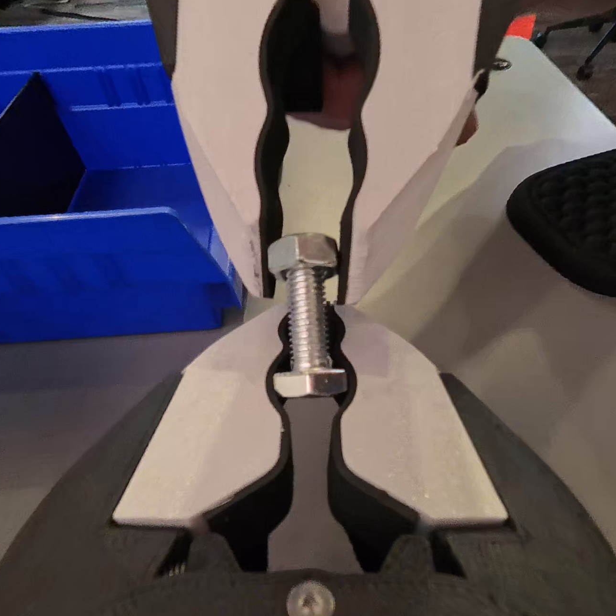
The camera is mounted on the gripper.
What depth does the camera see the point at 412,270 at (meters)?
0.274 m

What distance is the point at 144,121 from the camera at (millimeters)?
331 mm

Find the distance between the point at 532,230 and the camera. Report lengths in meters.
0.279 m

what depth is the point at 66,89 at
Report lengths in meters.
0.313 m

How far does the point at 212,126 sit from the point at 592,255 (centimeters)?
26.1 cm

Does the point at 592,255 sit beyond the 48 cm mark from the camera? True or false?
false

